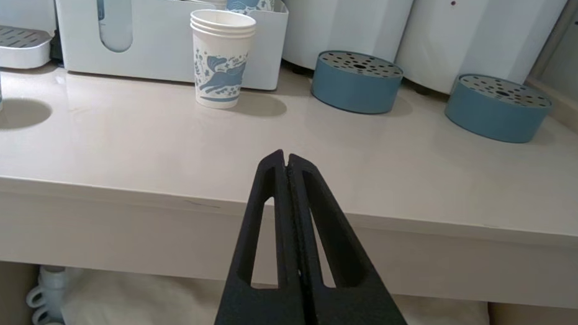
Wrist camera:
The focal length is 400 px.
Of point <2, 291> and point <99, 224>, the one in front from the camera's view is point <99, 224>.
Of point <433, 46> and point <40, 4>, the one in front from the camera's view is point <40, 4>.
Of point <95, 311> and point <81, 36>, the one in front from the camera's view is point <81, 36>.
The camera is separated from point <341, 26> by 23.9 inches.
The vector from point <99, 224> to point <433, 46> has a length of 21.0 inches.
